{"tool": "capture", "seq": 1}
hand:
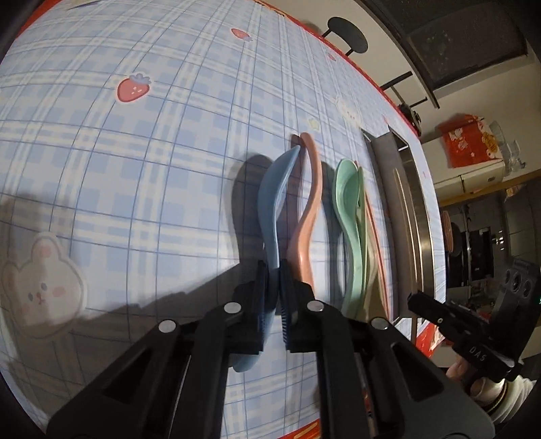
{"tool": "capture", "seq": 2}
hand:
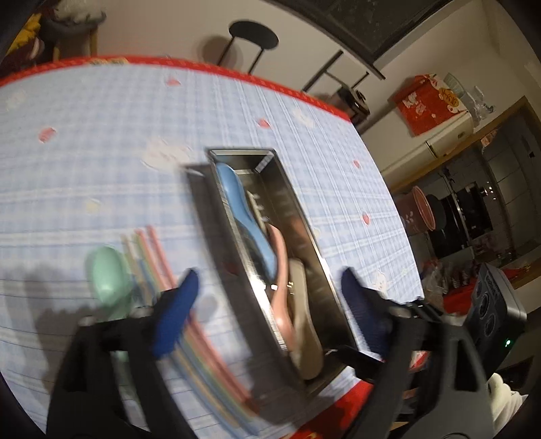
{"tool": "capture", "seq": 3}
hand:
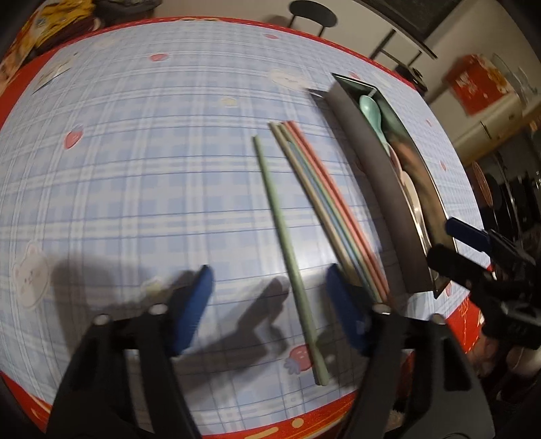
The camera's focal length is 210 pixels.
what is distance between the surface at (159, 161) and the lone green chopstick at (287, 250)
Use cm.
12.7 cm
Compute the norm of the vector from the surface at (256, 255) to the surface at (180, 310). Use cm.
8.5 cm
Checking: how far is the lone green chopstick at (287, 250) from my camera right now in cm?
15.9 cm
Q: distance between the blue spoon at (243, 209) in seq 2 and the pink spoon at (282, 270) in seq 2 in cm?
8.0 cm
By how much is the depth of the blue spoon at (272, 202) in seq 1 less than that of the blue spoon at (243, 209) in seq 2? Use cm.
10.9 cm
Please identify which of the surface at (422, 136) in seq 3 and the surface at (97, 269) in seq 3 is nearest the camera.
the surface at (97, 269) in seq 3
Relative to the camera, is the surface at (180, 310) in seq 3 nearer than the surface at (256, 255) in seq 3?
yes
